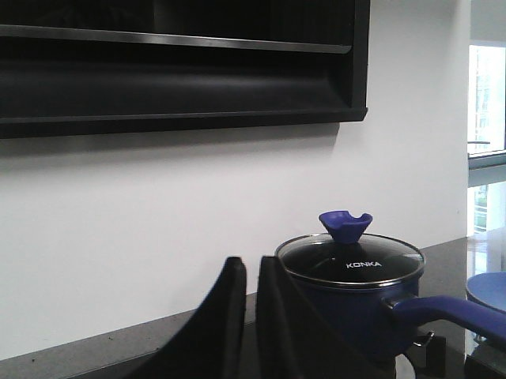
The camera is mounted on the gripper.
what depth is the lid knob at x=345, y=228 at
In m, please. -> 0.444m
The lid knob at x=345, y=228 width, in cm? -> 4.8cm
